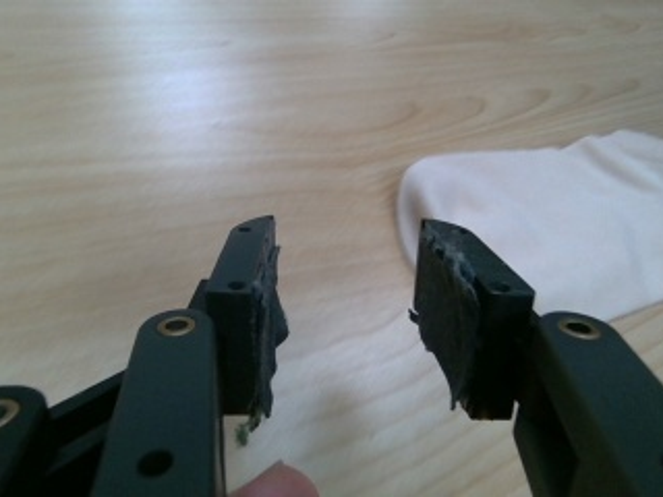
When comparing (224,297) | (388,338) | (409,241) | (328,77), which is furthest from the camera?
(328,77)

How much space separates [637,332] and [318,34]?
0.196 metres

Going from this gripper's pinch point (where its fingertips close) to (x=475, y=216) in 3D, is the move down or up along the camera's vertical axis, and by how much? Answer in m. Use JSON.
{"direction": "up", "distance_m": 0.020}

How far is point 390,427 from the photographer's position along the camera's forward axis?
0.402 feet

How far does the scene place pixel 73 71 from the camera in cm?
17.2

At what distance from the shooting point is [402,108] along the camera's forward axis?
0.700 ft

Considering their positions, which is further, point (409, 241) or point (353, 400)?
point (409, 241)

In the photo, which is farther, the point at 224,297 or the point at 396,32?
the point at 396,32

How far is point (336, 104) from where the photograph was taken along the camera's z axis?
0.202 meters

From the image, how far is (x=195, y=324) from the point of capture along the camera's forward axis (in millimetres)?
70

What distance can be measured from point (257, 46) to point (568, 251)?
0.542 ft

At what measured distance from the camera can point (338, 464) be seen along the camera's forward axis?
0.371 feet

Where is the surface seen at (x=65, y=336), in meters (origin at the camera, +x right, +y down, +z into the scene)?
(-0.070, 0.023, 0.113)

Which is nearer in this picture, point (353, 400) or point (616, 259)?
point (353, 400)

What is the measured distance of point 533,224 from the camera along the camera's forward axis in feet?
0.614

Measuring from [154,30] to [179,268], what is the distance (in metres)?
0.132

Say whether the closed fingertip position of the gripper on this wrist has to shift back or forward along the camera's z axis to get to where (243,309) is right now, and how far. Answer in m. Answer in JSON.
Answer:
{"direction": "back", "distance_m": 0.039}

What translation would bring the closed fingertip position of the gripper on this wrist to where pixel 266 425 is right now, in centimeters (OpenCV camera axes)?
(-1.9, 3.8, 0.0)

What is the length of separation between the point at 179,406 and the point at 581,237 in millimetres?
183

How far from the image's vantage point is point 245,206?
154 mm

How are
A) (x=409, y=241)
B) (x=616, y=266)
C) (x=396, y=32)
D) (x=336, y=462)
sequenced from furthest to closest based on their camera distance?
(x=396, y=32), (x=616, y=266), (x=409, y=241), (x=336, y=462)

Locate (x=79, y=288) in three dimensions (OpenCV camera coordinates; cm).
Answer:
(-7.1, 1.1, 12.2)

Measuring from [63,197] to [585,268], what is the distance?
0.622 ft

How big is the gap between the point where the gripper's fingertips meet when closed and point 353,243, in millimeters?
44

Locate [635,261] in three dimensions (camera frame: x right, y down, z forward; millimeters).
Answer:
(123, 5, 190)

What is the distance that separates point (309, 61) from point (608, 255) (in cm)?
15.7

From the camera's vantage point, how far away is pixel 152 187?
149 millimetres
